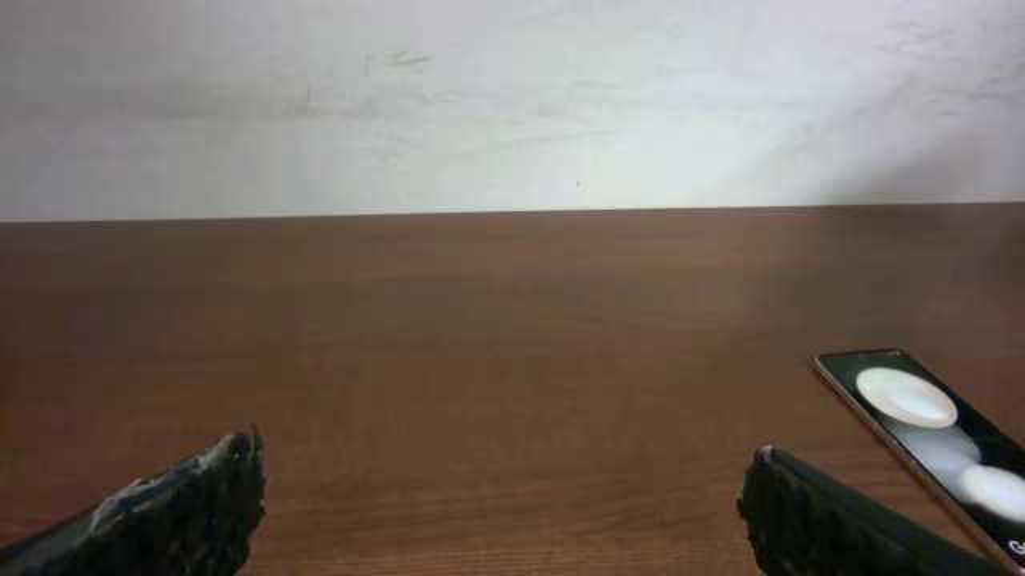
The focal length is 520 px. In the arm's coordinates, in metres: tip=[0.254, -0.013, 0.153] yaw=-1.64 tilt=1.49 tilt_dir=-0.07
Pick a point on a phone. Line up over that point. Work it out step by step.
Phone: pixel (963, 456)
Going straight down, the gripper lands: below the image
Error right in the image ≈ 0.263 m
Error up in the image ≈ 0.147 m
Image right, in the arm's axes = (cos(yaw), sin(yaw)) = (cos(-1.64), sin(-1.64)) = (-0.069, -0.998)
Image up, in the arm's axes = (-sin(yaw), cos(yaw)) = (0.998, -0.069)
Move = error right × image right + error up × image up = 0.263 × (-0.069, -0.998) + 0.147 × (0.998, -0.069) = (0.129, -0.273) m
Target = tip + move = (0.254, -0.013) + (0.129, -0.273) = (0.383, -0.286) m
Length of the move = √(0.129² + (-0.273)²) = 0.302 m
Already lined up (within 0.02 m)? 0.302 ≥ 0.02, so no
